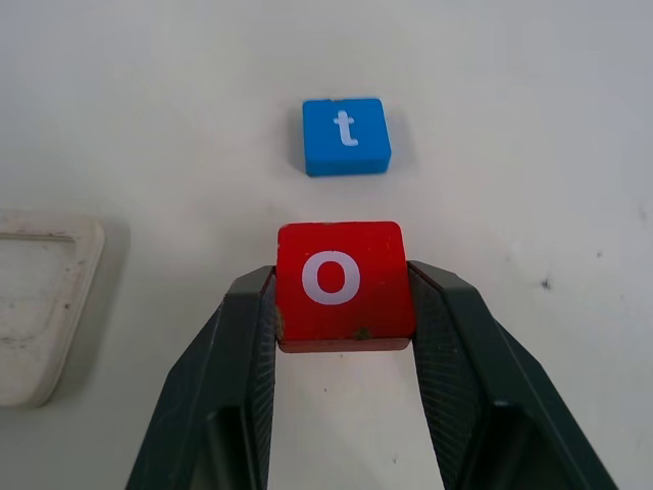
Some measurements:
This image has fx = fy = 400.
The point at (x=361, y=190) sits 156 mm from the camera.
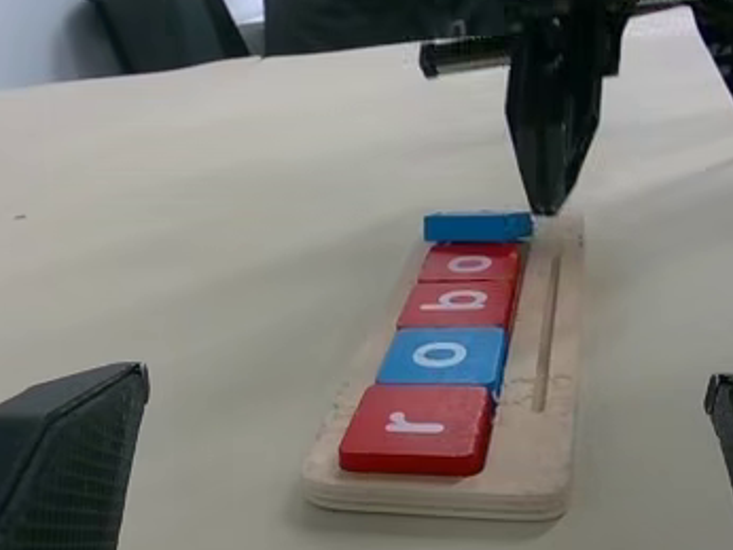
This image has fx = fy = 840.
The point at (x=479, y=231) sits 288 mm from the camera.
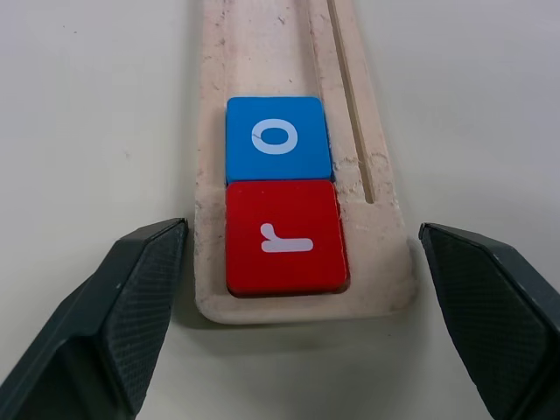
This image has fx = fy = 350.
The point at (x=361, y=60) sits 127 mm from the camera.
